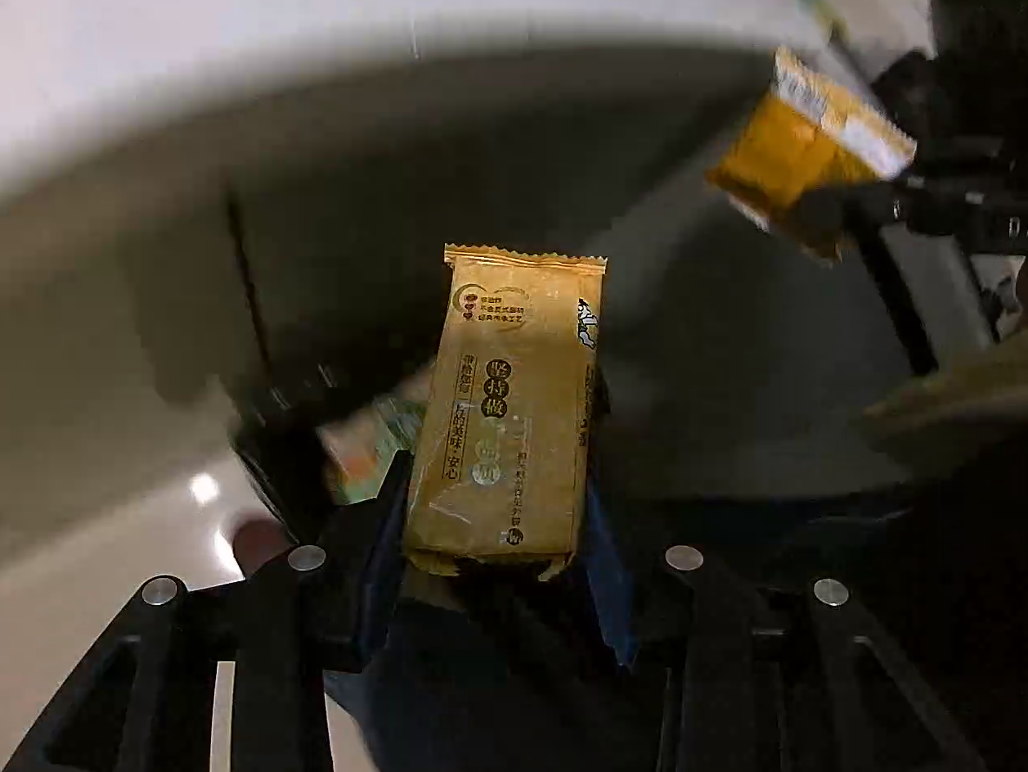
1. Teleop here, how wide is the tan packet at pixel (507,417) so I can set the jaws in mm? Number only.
36
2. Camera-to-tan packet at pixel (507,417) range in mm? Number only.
108
